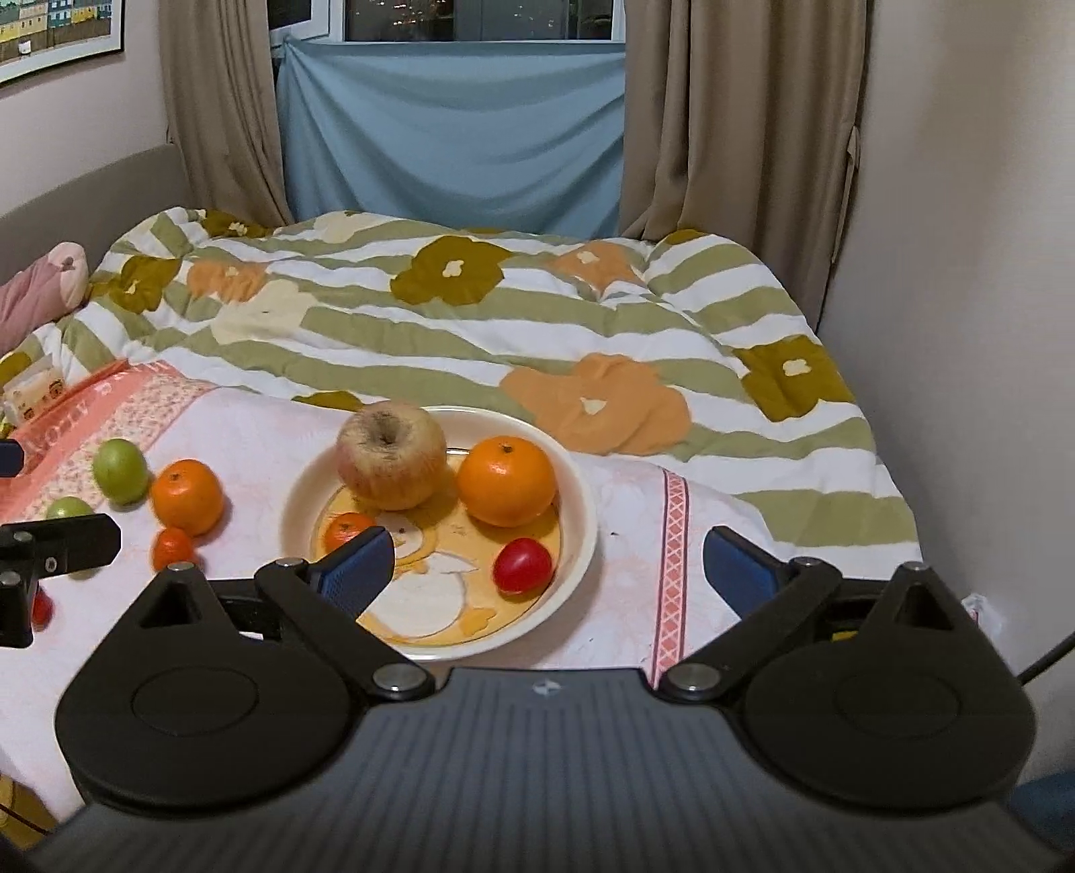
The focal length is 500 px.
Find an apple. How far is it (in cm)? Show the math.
Pixel: (390, 446)
Opposite edges: (339, 435), (443, 474)
Size in the image = √((443 − 339)² + (474 − 435)²) = 111 px
Actual size ≈ 7.0 cm
Distance = focal length × actual size ÷ size in the image = 500 × 7.0 ÷ 111 = 31.5 cm
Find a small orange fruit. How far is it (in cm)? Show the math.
Pixel: (505, 480)
Opposite edges: (456, 481), (555, 481)
Size in the image = 555 − 456 = 99 px
Actual size ≈ 6.2 cm
Distance = focal length × actual size ÷ size in the image = 500 × 6.2 ÷ 99 = 31.3 cm
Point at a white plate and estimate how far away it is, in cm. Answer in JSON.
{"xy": [464, 426], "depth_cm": 36.6}
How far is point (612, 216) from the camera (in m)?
1.440
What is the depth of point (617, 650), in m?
0.258
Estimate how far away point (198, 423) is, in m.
0.391
